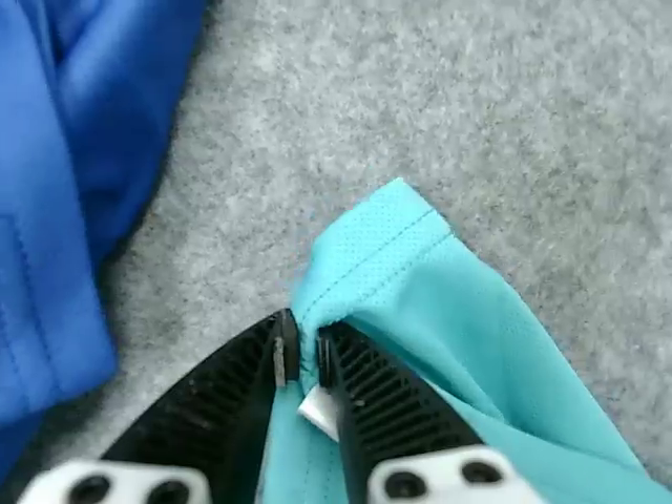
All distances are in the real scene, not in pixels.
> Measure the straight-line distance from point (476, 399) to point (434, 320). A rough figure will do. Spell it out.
three centimetres
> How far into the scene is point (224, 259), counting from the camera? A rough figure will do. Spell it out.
fourteen centimetres
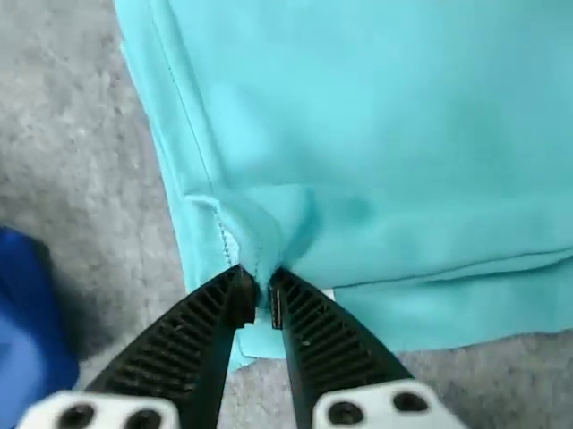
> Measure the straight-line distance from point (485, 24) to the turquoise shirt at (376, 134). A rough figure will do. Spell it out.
six centimetres
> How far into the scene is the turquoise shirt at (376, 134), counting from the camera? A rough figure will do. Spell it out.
fifteen centimetres
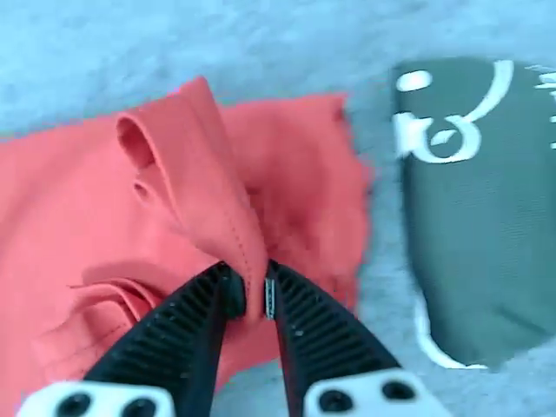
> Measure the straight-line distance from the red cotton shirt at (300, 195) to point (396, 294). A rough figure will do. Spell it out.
nine centimetres
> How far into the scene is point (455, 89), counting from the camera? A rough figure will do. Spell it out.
twenty centimetres
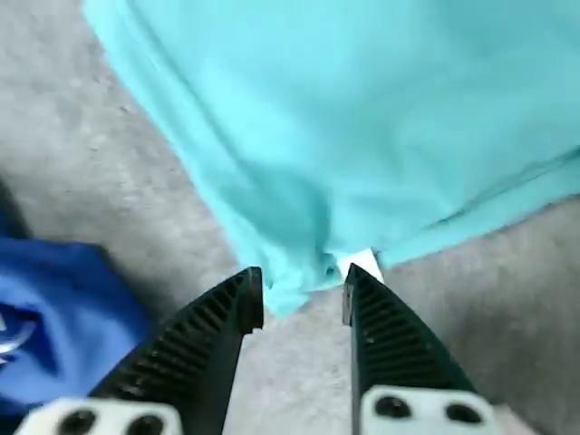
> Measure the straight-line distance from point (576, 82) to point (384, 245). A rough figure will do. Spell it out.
nine centimetres
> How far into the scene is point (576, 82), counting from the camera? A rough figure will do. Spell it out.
fifteen centimetres
